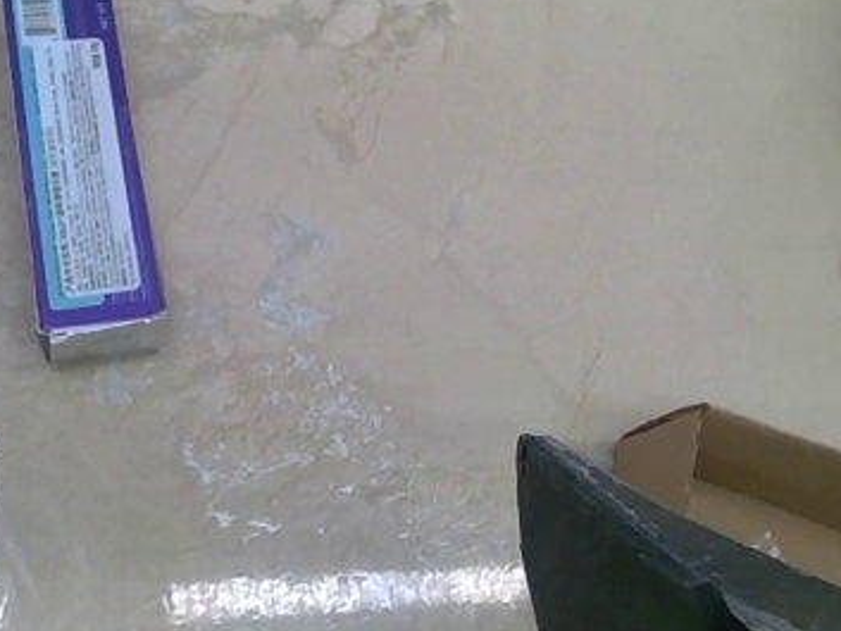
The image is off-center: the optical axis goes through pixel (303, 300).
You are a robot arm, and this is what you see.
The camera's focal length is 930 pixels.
Question: Report the 3D vector pointing from the gripper's fingertips to the purple pack. Axes: x right, y down, z forward. Units: m.
Answer: (-0.070, -0.023, 0.210)

